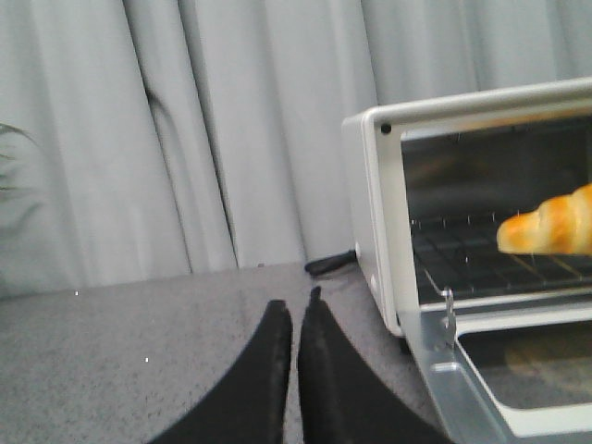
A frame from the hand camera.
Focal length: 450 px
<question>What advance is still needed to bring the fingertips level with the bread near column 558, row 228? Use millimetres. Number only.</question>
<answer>196</answer>
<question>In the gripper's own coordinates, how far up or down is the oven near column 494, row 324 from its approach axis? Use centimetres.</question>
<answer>down: 12.4</answer>
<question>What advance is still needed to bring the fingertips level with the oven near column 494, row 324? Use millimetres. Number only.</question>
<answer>178</answer>
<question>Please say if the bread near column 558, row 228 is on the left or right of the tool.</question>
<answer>right</answer>
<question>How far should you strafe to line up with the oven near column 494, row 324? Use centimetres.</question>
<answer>right: 14.4</answer>
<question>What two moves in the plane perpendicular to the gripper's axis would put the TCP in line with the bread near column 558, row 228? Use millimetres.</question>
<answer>right: 186, then down: 58</answer>
